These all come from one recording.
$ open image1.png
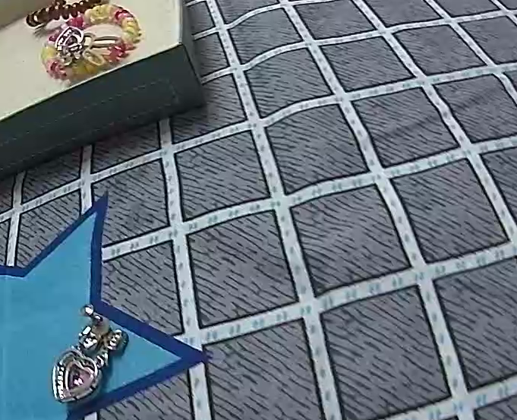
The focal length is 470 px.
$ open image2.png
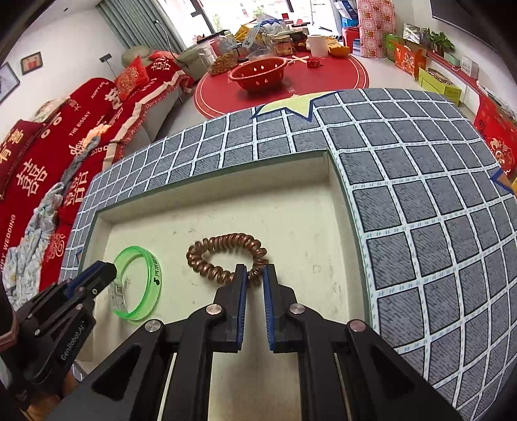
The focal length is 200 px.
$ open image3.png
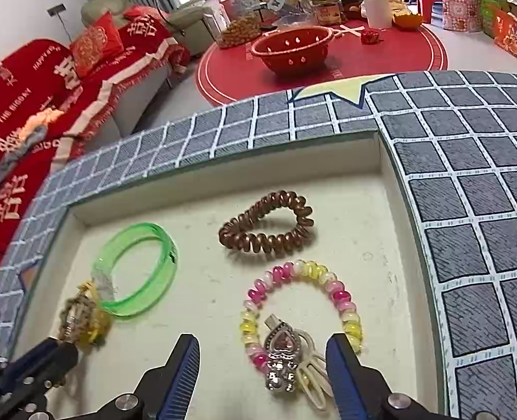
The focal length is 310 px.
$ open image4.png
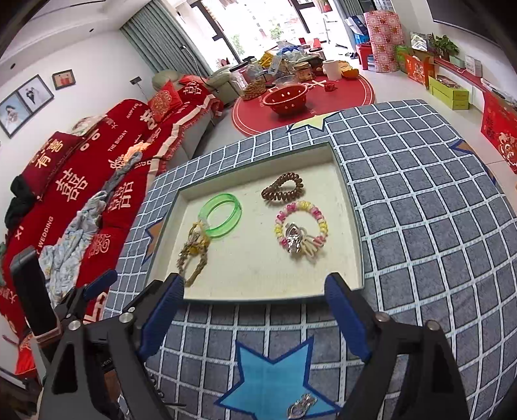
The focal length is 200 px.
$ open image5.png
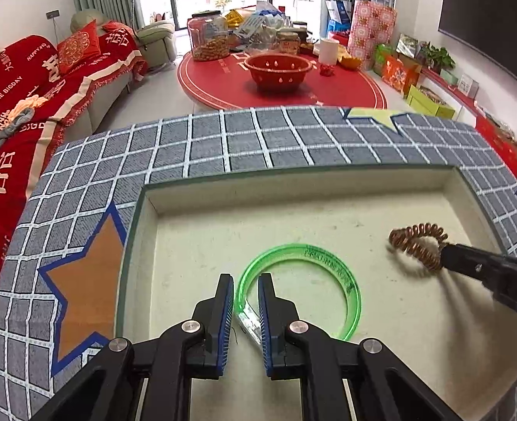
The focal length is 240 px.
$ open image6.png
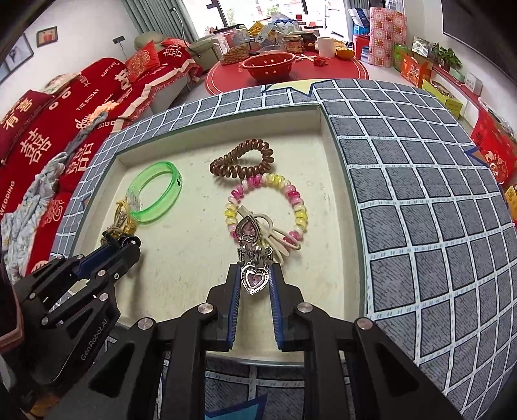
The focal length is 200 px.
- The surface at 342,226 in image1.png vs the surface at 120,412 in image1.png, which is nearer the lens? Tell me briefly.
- That would be the surface at 120,412 in image1.png.
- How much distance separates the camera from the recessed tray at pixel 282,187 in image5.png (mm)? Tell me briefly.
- Maybe 173 mm.
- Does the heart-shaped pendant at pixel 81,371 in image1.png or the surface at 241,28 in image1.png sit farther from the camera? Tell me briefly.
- It would be the surface at 241,28 in image1.png.
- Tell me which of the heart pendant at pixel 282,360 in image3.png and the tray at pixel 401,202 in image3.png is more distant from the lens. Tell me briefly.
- The tray is more distant.
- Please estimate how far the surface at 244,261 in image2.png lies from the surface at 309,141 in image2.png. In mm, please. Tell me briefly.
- About 135 mm.
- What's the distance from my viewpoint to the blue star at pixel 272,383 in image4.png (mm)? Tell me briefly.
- Its depth is about 146 mm.
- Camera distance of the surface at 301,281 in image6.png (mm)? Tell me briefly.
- Estimated at 129 mm.
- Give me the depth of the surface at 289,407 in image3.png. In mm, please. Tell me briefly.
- Somewhere near 129 mm.
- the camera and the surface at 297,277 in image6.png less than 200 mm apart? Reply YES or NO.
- YES.
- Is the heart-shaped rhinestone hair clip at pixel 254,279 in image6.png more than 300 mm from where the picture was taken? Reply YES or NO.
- NO.
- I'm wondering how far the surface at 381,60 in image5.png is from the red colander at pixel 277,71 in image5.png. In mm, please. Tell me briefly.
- approx 2054 mm
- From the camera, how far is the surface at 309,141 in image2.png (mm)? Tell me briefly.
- It's 187 mm away.
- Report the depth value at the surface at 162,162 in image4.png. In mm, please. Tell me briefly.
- I'd estimate 1171 mm.
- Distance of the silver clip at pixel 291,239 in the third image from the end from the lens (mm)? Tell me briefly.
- Its depth is about 225 mm.
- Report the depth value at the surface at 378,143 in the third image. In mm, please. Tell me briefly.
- About 196 mm from the camera.
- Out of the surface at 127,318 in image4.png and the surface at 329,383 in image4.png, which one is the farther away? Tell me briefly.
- The surface at 329,383 in image4.png is the more distant one.
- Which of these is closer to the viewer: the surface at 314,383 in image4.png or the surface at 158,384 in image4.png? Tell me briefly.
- The closer one is the surface at 314,383 in image4.png.
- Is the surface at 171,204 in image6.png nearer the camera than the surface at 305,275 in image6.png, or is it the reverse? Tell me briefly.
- The surface at 305,275 in image6.png, I think.
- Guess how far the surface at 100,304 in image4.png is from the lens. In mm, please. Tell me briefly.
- The surface at 100,304 in image4.png sits about 607 mm away.
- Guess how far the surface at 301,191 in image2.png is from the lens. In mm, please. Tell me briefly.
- 159 mm, roughly.
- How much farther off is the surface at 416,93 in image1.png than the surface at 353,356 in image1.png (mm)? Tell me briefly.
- Depth difference is 58 mm.
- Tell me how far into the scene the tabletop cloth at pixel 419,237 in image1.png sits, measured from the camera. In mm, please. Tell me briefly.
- The tabletop cloth at pixel 419,237 in image1.png sits about 153 mm away.
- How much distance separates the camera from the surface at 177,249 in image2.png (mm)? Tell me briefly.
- Roughly 172 mm.
